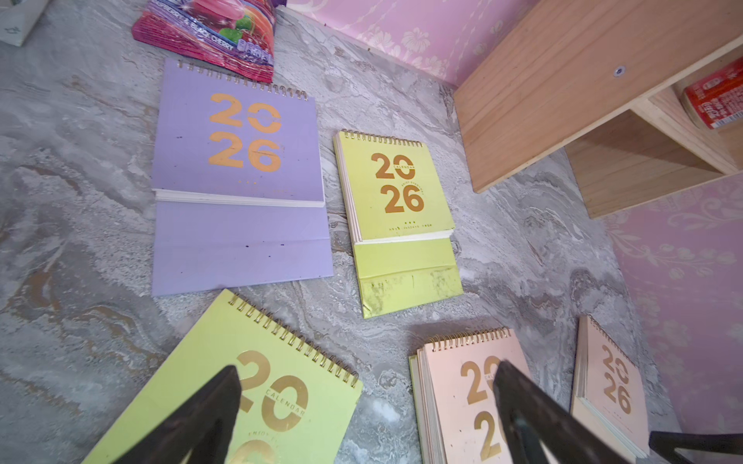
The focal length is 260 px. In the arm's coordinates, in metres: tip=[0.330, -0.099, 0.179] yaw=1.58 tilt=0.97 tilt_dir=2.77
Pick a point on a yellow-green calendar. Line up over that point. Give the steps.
Yellow-green calendar: pixel (300, 392)
Going straight down, the gripper lands at: (284, 359)
Error right in the picture ≈ 0.016 m
Error up in the picture ≈ -0.024 m
Picture right, in the arm's axes = (cos(yaw), sin(yaw)) = (cos(1.58), sin(1.58)) = (-0.009, 1.000)
Picture up, in the arm's axes = (-sin(yaw), cos(yaw)) = (-1.000, -0.009)
Move = error right * picture right + error up * picture up = 0.016 * (-0.009, 1.000) + (-0.024) * (-1.000, -0.009) = (0.024, 0.016) m
New position = tip + move = (0.330, -0.099) + (0.024, 0.016) = (0.354, -0.083) m
Distance to move = sqrt(0.024^2 + 0.016^2) = 0.029 m
Already lined up (within 0.02 m)? 0.029 >= 0.02, so no
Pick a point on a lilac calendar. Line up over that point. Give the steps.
Lilac calendar: pixel (236, 144)
Going straight down, the gripper lands at: (284, 359)
Error right in the picture ≈ -0.069 m
Error up in the picture ≈ 0.185 m
Picture right, in the arm's axes = (cos(yaw), sin(yaw)) = (cos(1.58), sin(1.58)) = (-0.009, 1.000)
Picture up, in the arm's axes = (-sin(yaw), cos(yaw)) = (-1.000, -0.009)
Move = error right * picture right + error up * picture up = -0.069 * (-0.009, 1.000) + 0.185 * (-1.000, -0.009) = (-0.184, -0.071) m
New position = tip + move = (0.330, -0.099) + (-0.184, -0.071) = (0.146, -0.170) m
Distance to move = sqrt((-0.184)^2 + (-0.071)^2) = 0.197 m
Already lined up (within 0.02 m)? 0.197 >= 0.02, so no
